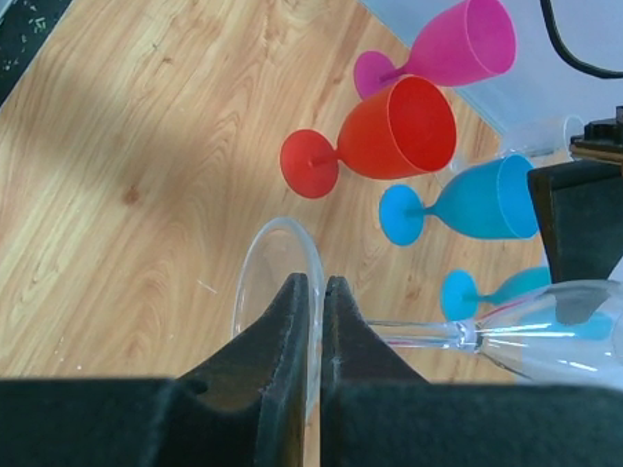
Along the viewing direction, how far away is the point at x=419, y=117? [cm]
48.3 centimetres or so.

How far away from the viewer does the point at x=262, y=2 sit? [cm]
Maybe 56.0 centimetres.

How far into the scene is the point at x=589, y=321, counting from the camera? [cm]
I'd estimate 21.2 centimetres.

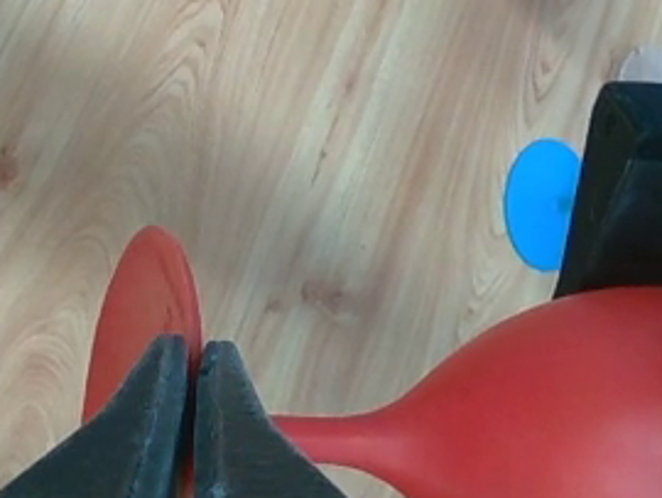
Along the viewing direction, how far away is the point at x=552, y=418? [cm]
19.2 centimetres or so.

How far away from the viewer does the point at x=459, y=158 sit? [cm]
Maybe 51.6 centimetres.

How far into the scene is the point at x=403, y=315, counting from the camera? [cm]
I'd estimate 49.3 centimetres.

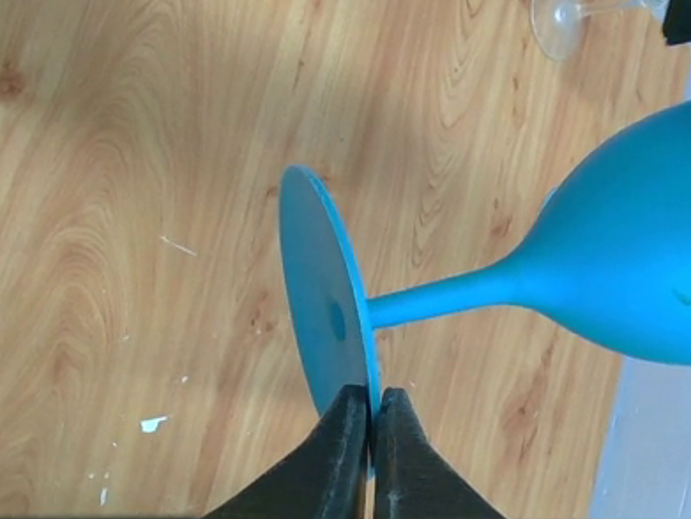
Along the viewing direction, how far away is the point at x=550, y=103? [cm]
57.0 centimetres or so.

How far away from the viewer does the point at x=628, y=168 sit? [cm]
Maybe 17.3 centimetres.

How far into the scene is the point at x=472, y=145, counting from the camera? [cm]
I'd estimate 51.2 centimetres.

